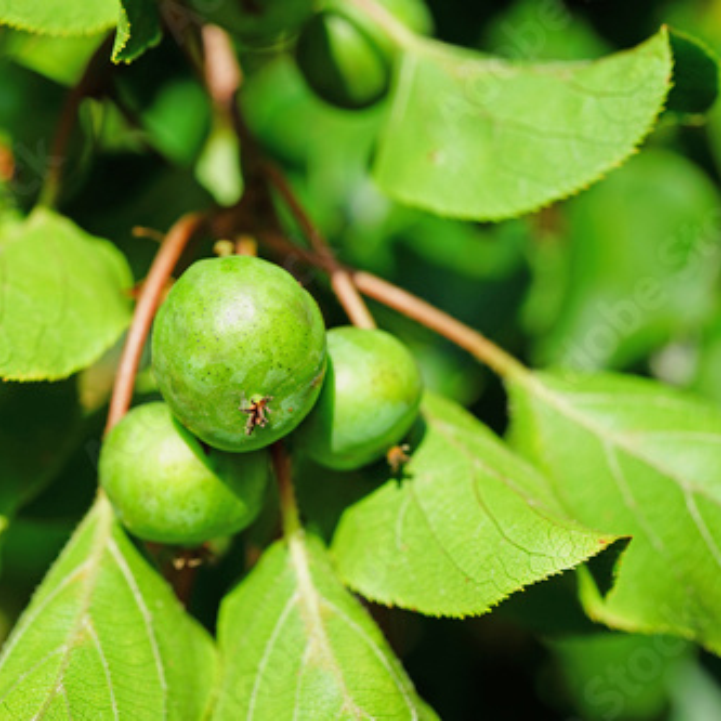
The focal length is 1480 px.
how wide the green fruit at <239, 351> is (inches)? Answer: Approximately 1.0 in.
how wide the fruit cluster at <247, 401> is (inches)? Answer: Approximately 1.8 in.
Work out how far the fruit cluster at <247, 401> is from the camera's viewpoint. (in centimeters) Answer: Approximately 20.3 cm.
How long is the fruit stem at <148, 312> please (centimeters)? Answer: 3.7 cm or so.
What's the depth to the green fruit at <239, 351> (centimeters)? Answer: Roughly 20.2 cm from the viewpoint.
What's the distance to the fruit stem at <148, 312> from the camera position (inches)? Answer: It's roughly 9.1 in from the lens.
